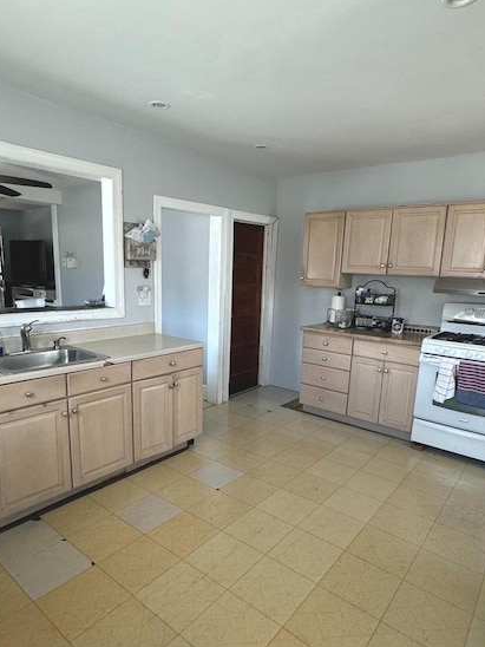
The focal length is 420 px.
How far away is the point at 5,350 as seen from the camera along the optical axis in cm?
267

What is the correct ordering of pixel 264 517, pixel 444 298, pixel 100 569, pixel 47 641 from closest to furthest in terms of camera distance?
pixel 47 641 < pixel 100 569 < pixel 264 517 < pixel 444 298

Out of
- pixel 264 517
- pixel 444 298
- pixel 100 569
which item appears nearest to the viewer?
pixel 100 569

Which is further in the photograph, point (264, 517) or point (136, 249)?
point (136, 249)

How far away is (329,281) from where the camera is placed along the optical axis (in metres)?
4.39

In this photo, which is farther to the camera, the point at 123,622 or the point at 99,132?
the point at 99,132

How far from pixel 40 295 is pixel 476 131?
13.5 feet

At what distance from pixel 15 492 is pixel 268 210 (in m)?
3.82

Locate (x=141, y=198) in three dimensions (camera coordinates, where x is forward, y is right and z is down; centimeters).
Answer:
(349, -84, -101)

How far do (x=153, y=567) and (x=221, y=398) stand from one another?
8.36 ft

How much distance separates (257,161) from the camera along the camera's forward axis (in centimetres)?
423

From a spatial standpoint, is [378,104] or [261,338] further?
[261,338]

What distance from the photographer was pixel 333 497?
9.13ft

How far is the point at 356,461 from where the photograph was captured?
3.35 m

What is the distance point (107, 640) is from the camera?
5.38 feet

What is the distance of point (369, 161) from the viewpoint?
13.6ft

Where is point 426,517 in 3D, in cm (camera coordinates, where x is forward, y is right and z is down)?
(260, 118, 125)

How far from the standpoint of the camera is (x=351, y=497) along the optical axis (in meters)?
2.79

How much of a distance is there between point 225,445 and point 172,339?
1.03m

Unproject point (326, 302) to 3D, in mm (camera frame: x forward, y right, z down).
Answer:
(4783, 955, -218)

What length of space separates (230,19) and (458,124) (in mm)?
1965

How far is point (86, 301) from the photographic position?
3.68 m

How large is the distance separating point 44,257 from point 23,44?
269cm
